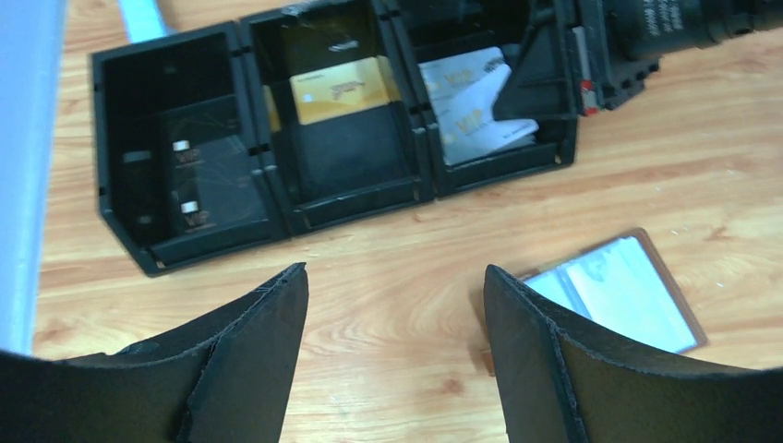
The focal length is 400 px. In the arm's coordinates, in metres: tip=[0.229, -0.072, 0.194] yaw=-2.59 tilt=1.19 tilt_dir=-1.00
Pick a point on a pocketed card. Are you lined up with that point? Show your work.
Pocketed card: pixel (474, 136)
Spot straight below the gripper: (404, 313)
Gap right in the picture ≈ 0.063 m
Gap up in the picture ≈ 0.158 m
Picture right, in the arm's axes = (cos(yaw), sin(yaw)) = (cos(-2.59), sin(-2.59)) = (-0.852, -0.524)
Picture up, in the arm's axes = (-sin(yaw), cos(yaw)) = (0.524, -0.852)
Move = gap right × picture right + gap up × picture up = 0.063 × (-0.852, -0.524) + 0.158 × (0.524, -0.852) = (0.029, -0.168) m
Target = tip + move = (0.229, -0.072) + (0.029, -0.168) = (0.258, -0.240) m
Length of the move = √(0.029² + (-0.168)²) = 0.170 m
Lined up (within 0.02 m)? 0.170 ≥ 0.02, so no
